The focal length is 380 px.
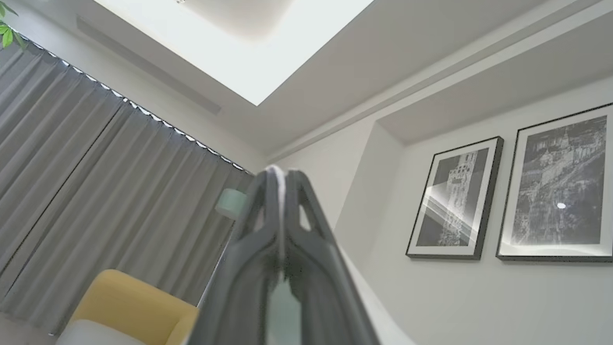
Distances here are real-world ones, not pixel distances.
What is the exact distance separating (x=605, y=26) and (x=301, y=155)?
7.336ft

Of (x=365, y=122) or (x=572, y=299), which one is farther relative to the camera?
(x=365, y=122)

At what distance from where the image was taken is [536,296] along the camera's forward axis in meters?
1.365

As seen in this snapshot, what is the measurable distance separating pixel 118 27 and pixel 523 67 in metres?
2.990

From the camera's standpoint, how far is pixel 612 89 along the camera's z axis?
5.006 feet

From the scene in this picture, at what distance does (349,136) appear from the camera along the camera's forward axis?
8.785 feet

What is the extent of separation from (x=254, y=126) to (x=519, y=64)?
240.0 centimetres

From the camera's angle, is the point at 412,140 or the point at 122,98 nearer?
the point at 412,140

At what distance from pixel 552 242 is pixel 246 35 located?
85.71 inches

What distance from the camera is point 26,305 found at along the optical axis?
9.451 feet

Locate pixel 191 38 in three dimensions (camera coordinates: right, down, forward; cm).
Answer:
(-90.4, -105.4, 289.8)

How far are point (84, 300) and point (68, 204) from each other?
106.5 cm

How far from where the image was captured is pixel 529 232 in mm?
1483

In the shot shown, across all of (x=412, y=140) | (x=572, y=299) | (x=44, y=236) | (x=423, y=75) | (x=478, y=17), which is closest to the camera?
(x=572, y=299)

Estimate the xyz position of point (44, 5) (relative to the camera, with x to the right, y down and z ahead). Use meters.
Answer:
(-2.350, -1.504, 3.150)

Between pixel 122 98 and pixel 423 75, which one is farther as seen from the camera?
pixel 122 98

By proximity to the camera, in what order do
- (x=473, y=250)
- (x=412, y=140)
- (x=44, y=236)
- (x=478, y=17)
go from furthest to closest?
(x=44, y=236), (x=412, y=140), (x=478, y=17), (x=473, y=250)

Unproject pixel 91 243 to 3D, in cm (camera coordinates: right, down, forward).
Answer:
(-185.7, 62.2, 319.6)

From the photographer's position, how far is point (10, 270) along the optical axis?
2.869 meters

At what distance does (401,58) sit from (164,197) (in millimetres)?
2464

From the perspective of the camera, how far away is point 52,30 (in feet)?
10.827

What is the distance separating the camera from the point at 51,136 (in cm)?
315.5

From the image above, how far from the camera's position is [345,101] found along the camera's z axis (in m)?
2.854
